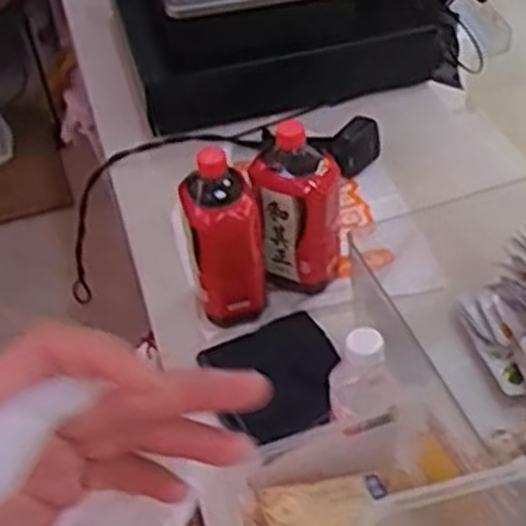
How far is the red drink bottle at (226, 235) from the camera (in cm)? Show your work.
Endpoints: (205, 145), (244, 322)
Real span ~ 19.0 cm
Apparent span = sqrt((244 - 205)**2 + (322 - 145)**2) = 181 px
Focal length ~ 850 px
Distance = focal length * real span / apparent span = 850 * 19.0 / 181 = 89.2 cm
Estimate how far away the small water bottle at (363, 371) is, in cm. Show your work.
Endpoints: (364, 326), (364, 421)
Real span ~ 8.3 cm
Apparent span = 421 - 326 = 95 px
Distance = focal length * real span / apparent span = 850 * 8.3 / 95 = 74.3 cm
